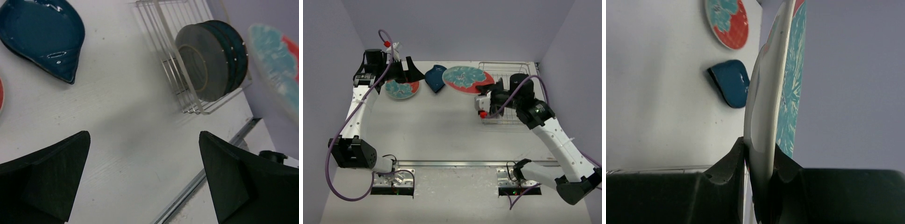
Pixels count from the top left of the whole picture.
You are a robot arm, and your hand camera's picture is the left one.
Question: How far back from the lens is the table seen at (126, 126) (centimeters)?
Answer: ~47.8 cm

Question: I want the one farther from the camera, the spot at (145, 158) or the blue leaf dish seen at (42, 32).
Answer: The spot at (145, 158)

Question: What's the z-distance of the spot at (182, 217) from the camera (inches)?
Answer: ~20.7 in

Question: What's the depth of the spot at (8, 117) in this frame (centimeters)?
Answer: ~34.6 cm

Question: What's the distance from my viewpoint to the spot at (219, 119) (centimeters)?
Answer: ~69.4 cm

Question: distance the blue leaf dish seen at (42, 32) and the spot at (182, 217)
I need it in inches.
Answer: ~23.0 in

